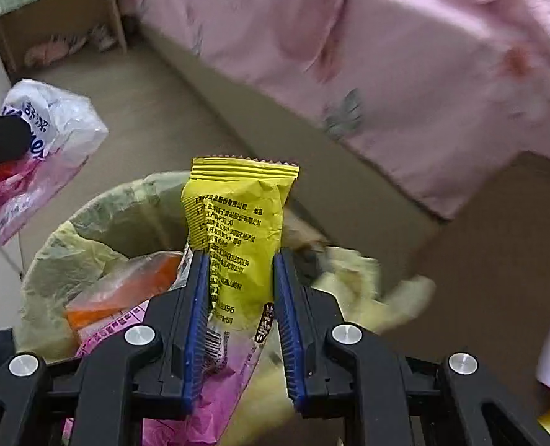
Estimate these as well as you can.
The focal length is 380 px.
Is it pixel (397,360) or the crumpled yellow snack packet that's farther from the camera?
the crumpled yellow snack packet
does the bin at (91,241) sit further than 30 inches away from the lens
nope
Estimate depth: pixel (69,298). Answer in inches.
10.1 inches
